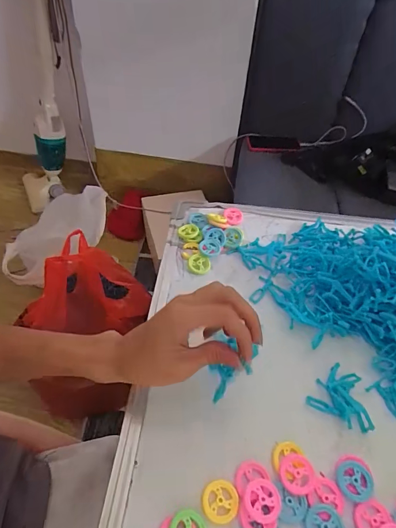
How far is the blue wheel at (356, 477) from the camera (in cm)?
29.0
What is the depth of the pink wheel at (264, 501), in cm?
27.5
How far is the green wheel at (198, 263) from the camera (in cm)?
44.8
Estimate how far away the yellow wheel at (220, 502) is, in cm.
27.8
